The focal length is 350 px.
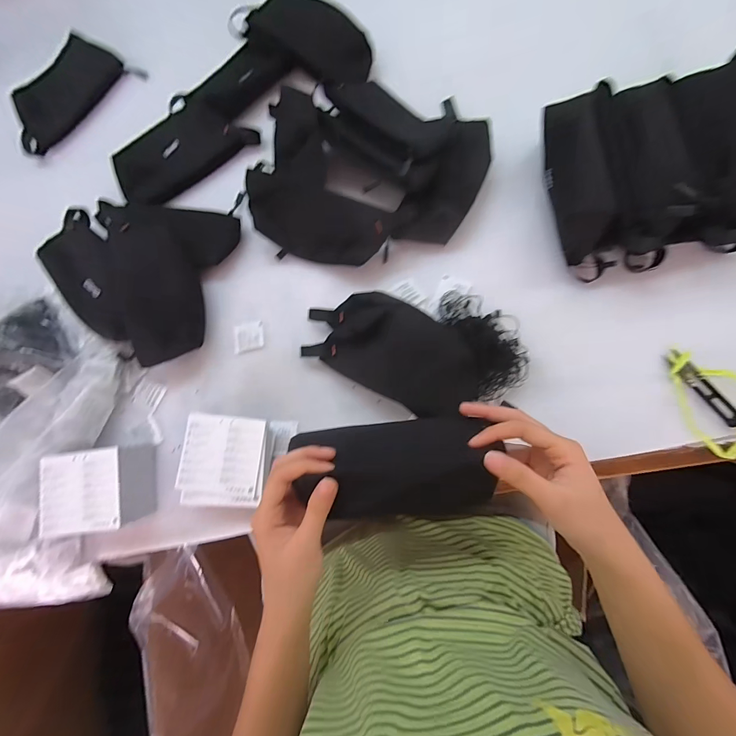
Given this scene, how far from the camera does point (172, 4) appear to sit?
22.49 inches

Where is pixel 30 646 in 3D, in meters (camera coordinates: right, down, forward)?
(-0.744, 0.613, 0.774)

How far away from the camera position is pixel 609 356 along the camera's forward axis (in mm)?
430

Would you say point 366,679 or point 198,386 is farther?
point 198,386

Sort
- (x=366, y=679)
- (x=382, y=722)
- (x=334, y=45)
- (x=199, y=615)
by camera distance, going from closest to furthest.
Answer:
1. (x=382, y=722)
2. (x=366, y=679)
3. (x=334, y=45)
4. (x=199, y=615)

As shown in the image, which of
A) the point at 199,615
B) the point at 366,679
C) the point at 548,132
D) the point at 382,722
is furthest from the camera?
the point at 199,615

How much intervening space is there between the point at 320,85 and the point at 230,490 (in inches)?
22.06

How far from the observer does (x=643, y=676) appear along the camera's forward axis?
0.283 m

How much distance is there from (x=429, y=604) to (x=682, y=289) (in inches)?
18.66

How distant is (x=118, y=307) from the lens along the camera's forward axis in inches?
17.93

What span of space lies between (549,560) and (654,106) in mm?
543

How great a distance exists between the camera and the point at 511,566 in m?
0.369

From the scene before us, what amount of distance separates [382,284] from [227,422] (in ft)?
0.874

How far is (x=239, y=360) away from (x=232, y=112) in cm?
37.3

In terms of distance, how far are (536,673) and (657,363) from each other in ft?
1.176

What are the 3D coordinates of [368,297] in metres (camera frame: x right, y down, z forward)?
(0.001, -0.087, 0.435)

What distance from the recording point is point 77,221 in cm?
48.9

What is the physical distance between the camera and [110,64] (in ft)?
1.905

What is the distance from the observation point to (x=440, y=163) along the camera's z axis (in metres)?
0.446

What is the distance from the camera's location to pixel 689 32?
0.581 metres

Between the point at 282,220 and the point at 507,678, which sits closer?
the point at 507,678

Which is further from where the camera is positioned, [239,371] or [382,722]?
[239,371]

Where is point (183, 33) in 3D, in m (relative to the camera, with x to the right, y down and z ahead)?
(-0.305, -0.551, 0.579)
